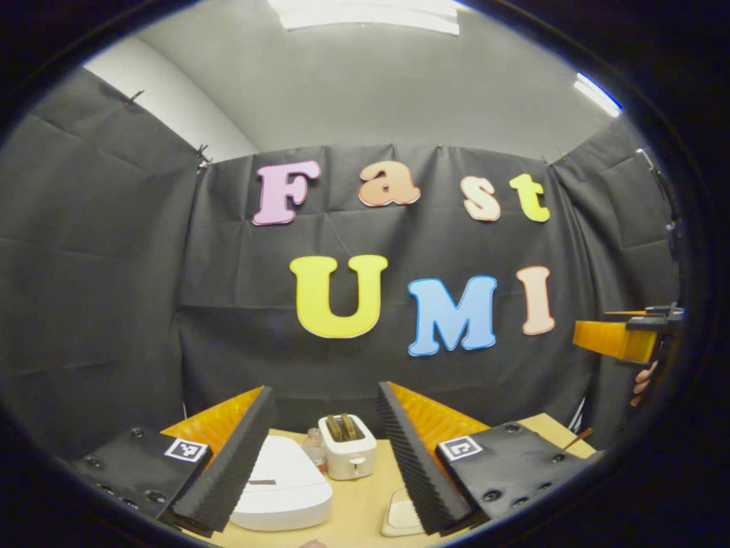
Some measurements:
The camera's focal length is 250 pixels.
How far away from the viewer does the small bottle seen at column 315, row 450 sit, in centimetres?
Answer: 49.3 cm
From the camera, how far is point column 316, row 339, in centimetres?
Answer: 87.1 cm
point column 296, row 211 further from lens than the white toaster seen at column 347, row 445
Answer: Yes
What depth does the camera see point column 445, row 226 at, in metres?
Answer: 0.939 m
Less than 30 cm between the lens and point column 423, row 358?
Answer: No
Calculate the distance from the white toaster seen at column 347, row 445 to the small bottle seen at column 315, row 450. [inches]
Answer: 3.6 in
